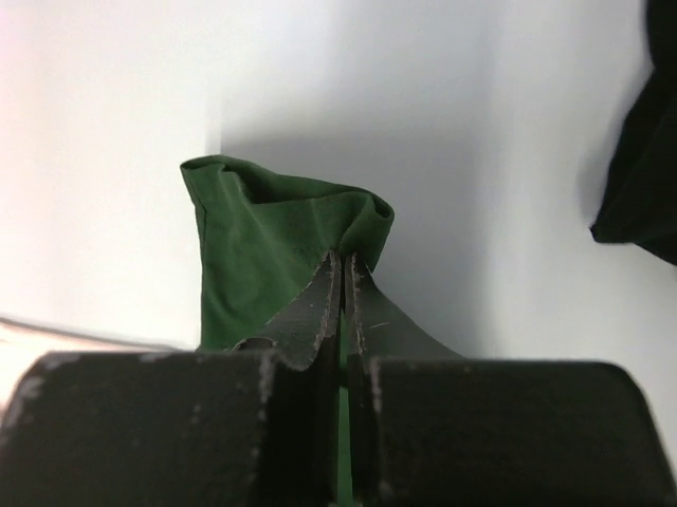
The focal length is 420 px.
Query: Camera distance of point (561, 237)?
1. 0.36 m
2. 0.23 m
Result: 2
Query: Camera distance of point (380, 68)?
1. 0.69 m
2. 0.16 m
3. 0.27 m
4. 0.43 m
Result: 3
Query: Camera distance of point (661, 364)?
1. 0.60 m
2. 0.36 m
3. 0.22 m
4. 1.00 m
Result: 3
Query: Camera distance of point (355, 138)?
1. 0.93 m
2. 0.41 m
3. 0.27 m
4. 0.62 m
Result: 3
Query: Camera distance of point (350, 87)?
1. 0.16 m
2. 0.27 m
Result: 2
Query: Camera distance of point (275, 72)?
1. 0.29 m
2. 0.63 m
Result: 1
